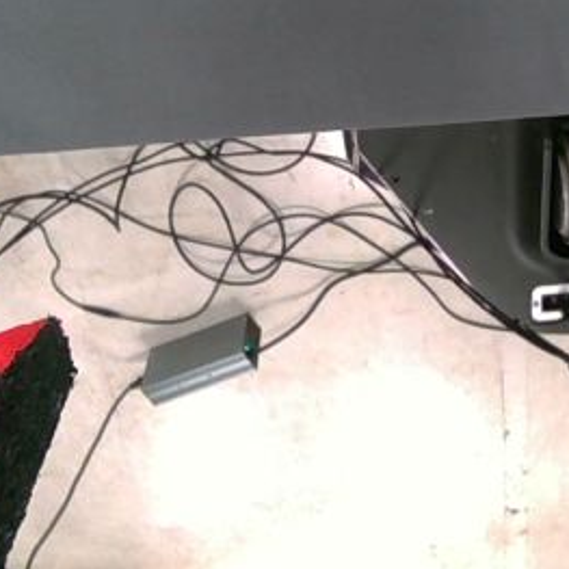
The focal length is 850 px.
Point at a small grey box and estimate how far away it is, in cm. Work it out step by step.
Position in the image: (189, 362)
Opposite edges: (144, 378), (258, 338)
Size in the image = sqrt((258 - 144)^2 + (378 - 338)^2) = 121 px
Physical size: about 21.4 cm
Distance from the camera = focal length * physical size / size in the image = 850 * 21.4 / 121 = 150.3 cm
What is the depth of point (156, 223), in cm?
137.4
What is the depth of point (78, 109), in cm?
27.0
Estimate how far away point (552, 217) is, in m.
0.984
